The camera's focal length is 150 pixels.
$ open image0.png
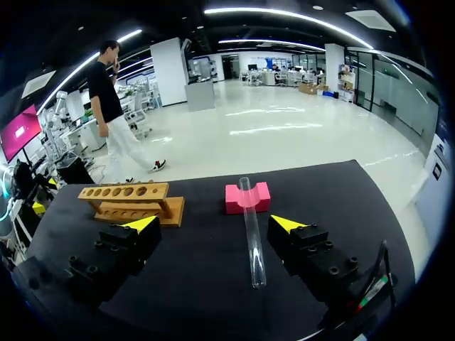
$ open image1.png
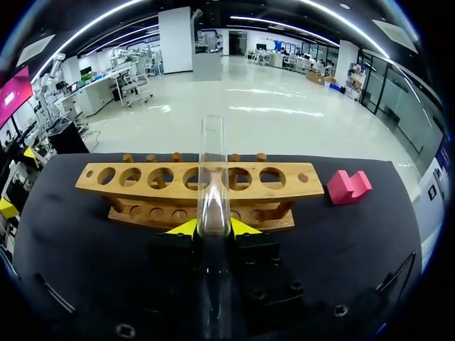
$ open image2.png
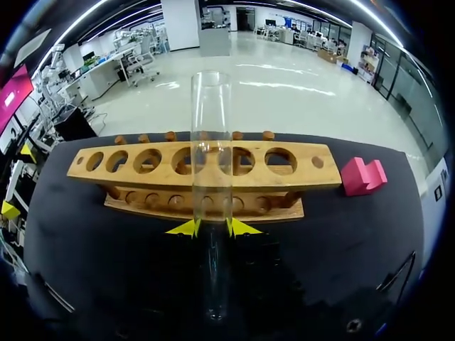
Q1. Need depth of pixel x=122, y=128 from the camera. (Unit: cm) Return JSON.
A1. {"value_cm": 150.9}

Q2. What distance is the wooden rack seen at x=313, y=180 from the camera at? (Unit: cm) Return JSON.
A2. {"value_cm": 8.0}

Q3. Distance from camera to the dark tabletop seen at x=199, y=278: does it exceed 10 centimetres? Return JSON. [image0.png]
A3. {"value": true}

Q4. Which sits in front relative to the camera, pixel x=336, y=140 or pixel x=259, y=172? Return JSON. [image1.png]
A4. {"value": "pixel x=259, y=172"}

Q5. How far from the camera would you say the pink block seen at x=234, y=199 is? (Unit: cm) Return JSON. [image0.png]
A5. {"value_cm": 25.4}

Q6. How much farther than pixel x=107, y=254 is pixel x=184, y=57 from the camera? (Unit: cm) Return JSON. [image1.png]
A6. {"value_cm": 350.4}

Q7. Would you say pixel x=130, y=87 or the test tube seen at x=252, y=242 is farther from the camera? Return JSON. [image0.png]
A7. {"value": "pixel x=130, y=87"}

